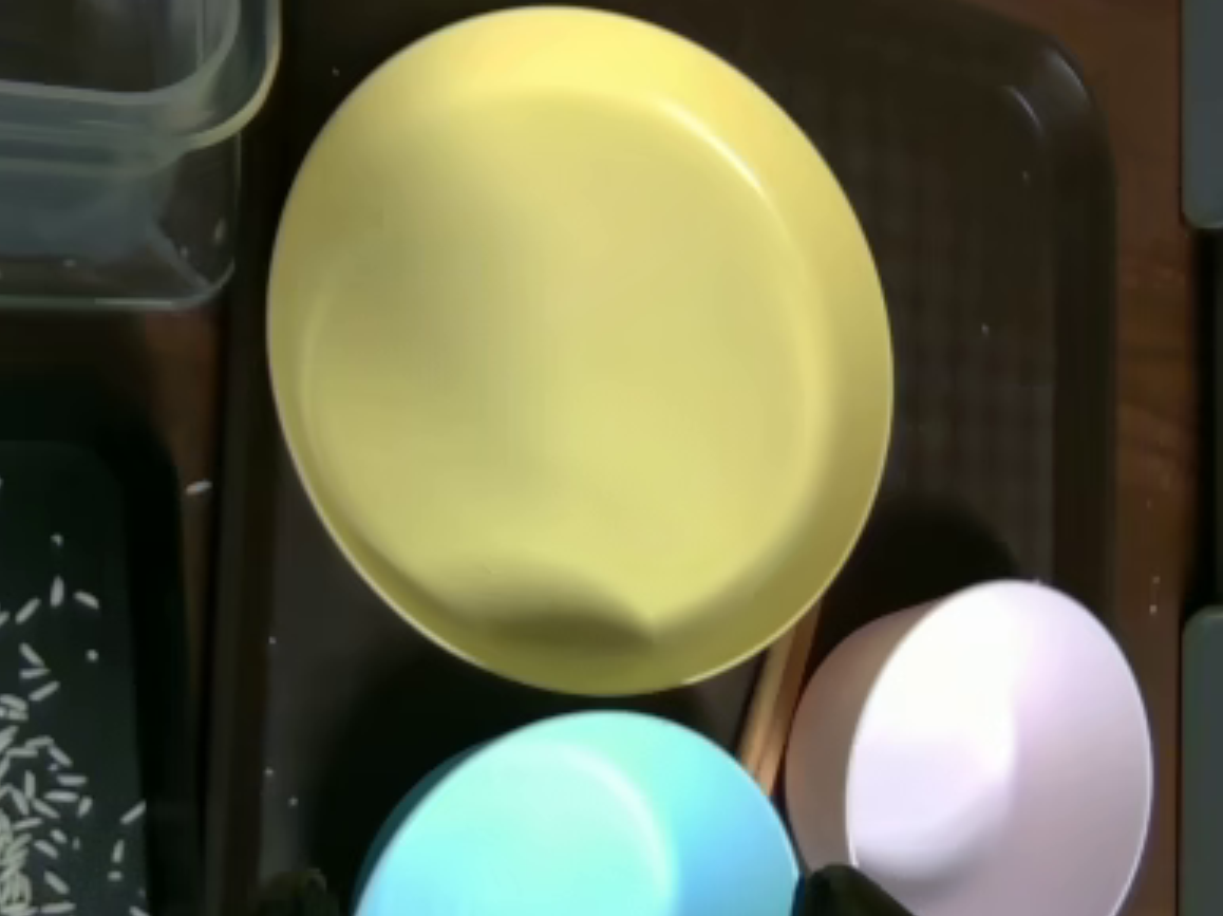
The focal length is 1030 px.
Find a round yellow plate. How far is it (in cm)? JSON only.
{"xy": [584, 321], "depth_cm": 29.3}
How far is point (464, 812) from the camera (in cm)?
27.6
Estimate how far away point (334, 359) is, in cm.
26.4
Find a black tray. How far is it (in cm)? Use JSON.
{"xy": [936, 96], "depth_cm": 35.1}
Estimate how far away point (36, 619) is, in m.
0.24
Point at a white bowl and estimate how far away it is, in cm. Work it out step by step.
Pixel: (971, 730)
Edge pixels: (827, 661), (1138, 856)
Apparent size = sqrt((1138 - 827)^2 + (856 - 661)^2) = 367 px
Actual size ≈ 11.3 cm
Depth = focal length * actual size / apparent size = 1030 * 11.3 / 367 = 31.7 cm
